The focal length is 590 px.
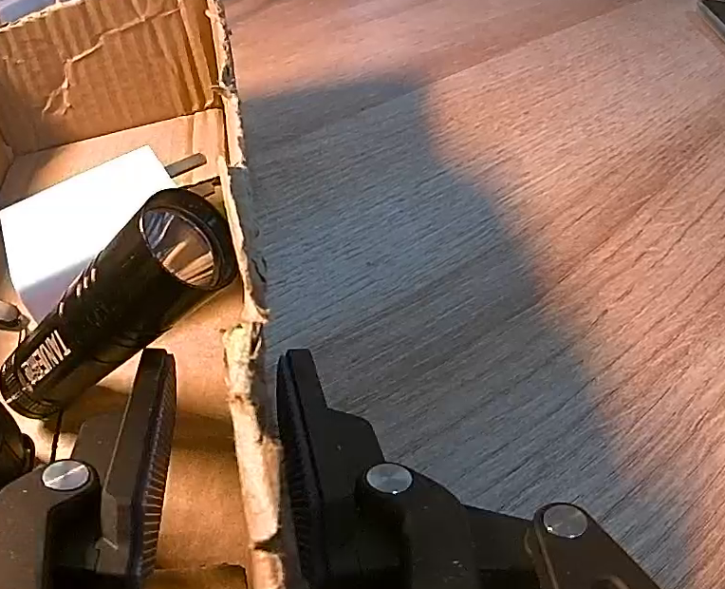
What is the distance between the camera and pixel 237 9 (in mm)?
341

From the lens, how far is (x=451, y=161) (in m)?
0.215

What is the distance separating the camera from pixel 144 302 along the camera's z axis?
0.100 metres

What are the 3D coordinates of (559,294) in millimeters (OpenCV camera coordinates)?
(60, 2, 171)

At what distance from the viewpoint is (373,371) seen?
15.6cm

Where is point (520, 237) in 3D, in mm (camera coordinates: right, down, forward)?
(52, -17, 187)

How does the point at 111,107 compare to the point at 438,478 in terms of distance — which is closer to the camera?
the point at 438,478

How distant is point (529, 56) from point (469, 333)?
0.175 metres

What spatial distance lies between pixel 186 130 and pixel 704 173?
218 mm

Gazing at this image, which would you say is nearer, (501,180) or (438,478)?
(438,478)

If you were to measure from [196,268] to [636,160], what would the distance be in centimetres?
18.5

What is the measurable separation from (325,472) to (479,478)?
0.205ft

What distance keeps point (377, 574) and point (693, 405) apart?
114 mm

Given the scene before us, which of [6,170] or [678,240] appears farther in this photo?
[6,170]

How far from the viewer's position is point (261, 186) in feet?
0.688

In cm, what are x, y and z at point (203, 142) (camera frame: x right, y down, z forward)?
(-6.3, -6.1, 22.4)

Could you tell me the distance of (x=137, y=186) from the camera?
16.5 centimetres

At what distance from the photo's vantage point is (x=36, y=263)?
146mm

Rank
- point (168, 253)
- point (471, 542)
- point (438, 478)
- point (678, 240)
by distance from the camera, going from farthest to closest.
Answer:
point (678, 240) → point (438, 478) → point (168, 253) → point (471, 542)

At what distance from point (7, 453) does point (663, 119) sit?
0.266 meters

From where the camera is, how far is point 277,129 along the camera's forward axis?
0.235 metres

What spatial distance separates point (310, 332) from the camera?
16.5 centimetres

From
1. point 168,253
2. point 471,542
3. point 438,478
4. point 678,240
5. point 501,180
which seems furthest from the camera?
point 501,180
